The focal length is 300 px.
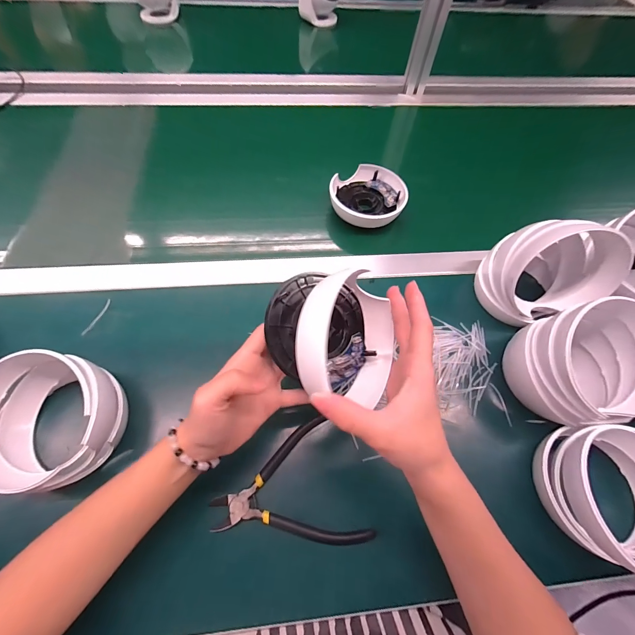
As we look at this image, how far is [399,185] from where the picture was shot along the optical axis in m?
0.479

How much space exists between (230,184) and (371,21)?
72.0cm

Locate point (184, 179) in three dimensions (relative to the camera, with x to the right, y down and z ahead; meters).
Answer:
(-0.247, -0.259, 0.561)

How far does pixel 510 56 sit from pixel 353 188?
1641 millimetres

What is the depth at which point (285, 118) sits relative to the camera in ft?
2.259

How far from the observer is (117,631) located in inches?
9.70

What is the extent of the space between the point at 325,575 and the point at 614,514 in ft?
1.044

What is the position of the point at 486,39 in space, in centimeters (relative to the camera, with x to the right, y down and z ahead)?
(60.3, -99.2, 106.6)

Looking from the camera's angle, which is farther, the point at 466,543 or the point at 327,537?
the point at 327,537

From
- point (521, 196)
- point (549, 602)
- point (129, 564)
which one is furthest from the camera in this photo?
point (521, 196)

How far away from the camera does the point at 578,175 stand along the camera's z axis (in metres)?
1.284

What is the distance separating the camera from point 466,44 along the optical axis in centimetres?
106.5

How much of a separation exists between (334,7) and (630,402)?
3.613 ft

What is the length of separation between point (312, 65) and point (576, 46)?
1387mm

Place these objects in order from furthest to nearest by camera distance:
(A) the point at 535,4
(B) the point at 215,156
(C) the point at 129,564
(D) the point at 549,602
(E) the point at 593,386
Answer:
(A) the point at 535,4, (B) the point at 215,156, (E) the point at 593,386, (C) the point at 129,564, (D) the point at 549,602

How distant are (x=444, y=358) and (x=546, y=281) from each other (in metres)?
0.199

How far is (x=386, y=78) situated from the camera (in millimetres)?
683

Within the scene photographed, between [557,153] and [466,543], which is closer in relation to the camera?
[466,543]

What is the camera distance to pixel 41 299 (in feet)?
1.240

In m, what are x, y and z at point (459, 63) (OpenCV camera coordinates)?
(0.524, -0.939, 1.105)

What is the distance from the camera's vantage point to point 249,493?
0.292 metres

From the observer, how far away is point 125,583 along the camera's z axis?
255mm

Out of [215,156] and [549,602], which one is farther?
[215,156]
